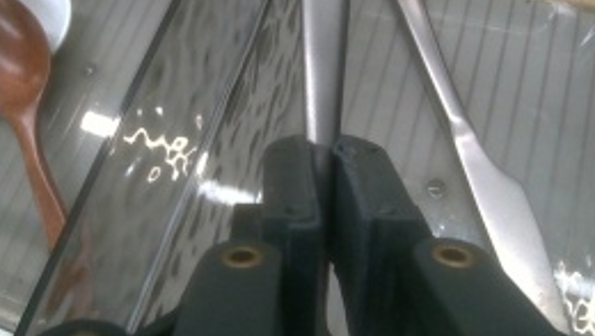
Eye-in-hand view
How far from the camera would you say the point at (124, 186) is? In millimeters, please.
That's 175 mm.
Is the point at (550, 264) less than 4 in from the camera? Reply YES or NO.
NO
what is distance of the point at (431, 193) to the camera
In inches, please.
The depth is 8.7 in.
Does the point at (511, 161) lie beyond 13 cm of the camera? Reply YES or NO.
YES
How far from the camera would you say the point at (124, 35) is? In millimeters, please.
Somewhere near 259 mm.
